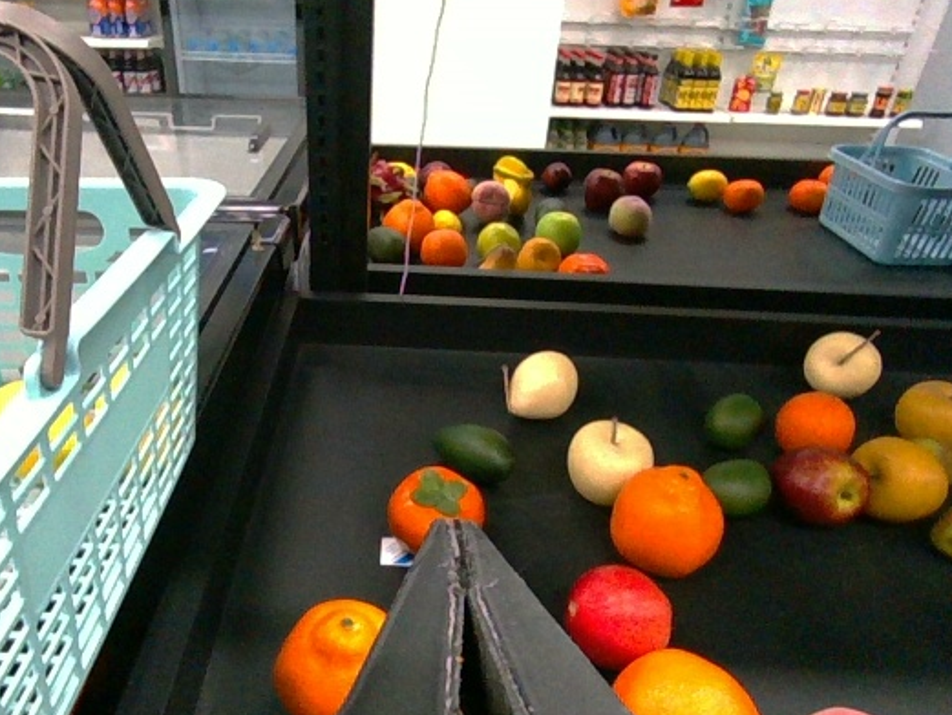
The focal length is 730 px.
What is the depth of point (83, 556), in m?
0.327
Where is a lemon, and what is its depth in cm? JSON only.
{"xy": [708, 181], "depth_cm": 159.3}
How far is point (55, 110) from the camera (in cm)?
24.2
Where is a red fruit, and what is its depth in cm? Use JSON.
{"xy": [618, 618], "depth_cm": 52.9}
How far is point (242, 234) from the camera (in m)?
0.929
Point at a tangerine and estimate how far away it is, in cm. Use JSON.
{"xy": [667, 520], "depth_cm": 61.4}
